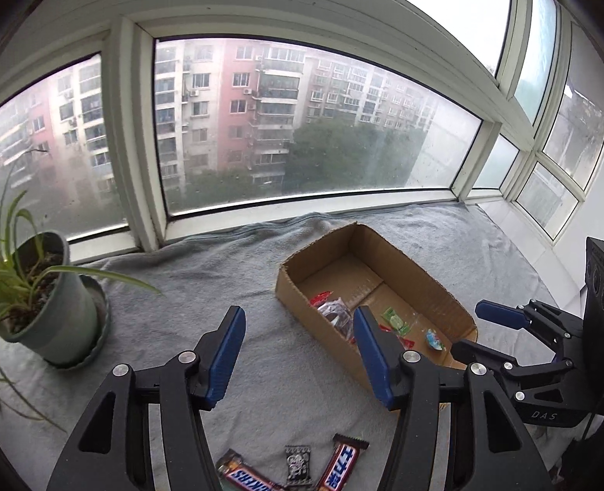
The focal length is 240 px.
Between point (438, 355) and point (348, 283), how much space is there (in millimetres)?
180

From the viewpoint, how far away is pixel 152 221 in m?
0.30

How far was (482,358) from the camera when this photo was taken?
108 mm

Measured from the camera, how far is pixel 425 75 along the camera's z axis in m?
0.31

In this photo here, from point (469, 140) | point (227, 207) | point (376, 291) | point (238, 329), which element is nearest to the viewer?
point (238, 329)

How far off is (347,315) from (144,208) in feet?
0.98

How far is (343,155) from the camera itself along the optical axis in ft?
1.41

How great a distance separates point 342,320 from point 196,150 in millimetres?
304

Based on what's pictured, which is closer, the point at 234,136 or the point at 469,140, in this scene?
the point at 234,136

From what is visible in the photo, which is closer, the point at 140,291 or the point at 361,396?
the point at 361,396

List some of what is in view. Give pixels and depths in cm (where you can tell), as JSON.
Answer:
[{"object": "small black packet", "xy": [298, 464]}, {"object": "blue wrapped candy", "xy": [434, 339], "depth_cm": 27.1}, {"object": "potted plant", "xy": [41, 298]}, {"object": "green candy", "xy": [395, 321], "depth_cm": 31.1}]

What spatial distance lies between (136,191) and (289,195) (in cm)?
27.5

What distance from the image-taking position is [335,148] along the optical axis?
40.9 cm

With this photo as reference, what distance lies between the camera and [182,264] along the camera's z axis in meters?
0.32

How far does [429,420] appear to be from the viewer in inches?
1.79

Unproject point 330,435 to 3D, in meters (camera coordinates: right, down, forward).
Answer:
(0.032, 0.204, 0.195)

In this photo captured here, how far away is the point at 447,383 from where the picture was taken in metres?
0.06

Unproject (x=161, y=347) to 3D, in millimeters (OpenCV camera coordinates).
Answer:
(-166, 121, 228)
